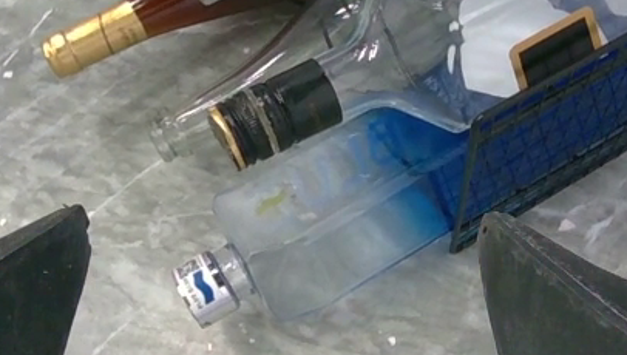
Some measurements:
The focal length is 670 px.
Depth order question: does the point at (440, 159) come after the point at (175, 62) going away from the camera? Nope
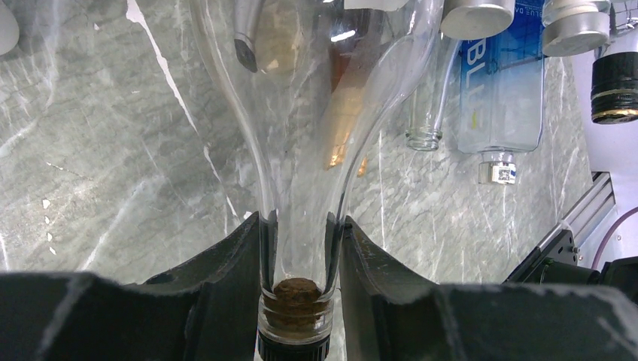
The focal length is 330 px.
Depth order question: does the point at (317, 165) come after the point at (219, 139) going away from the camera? Nope
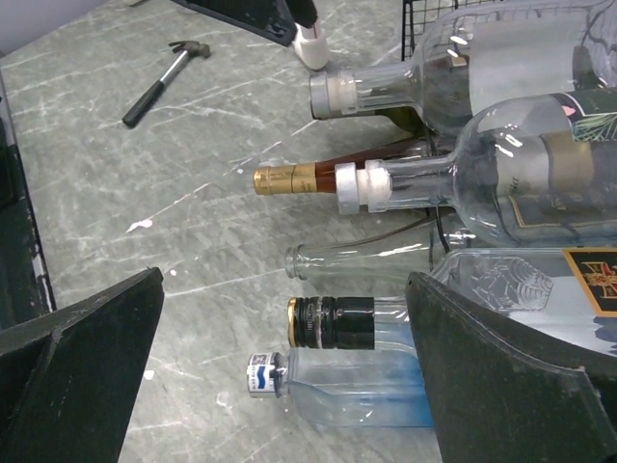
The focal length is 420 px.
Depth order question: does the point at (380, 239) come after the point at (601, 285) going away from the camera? Yep
